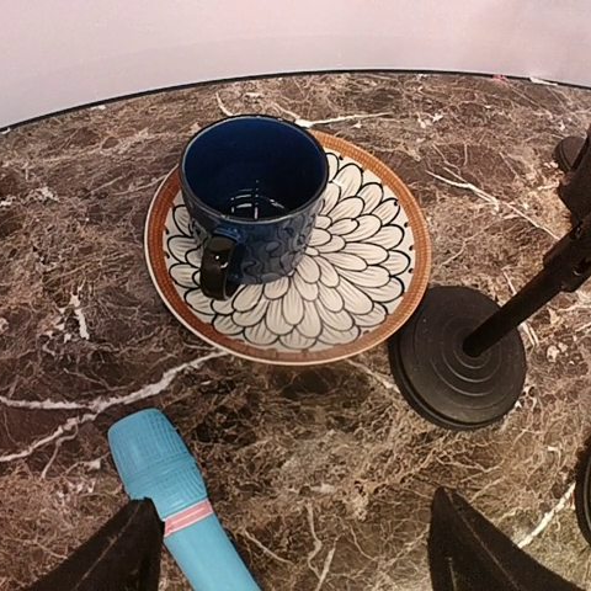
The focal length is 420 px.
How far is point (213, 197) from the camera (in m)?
0.288
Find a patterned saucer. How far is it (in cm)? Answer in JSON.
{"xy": [357, 286], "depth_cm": 30.8}
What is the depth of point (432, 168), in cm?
38.8
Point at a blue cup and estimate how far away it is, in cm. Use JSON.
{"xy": [253, 172], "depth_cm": 28.8}
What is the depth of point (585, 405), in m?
0.288
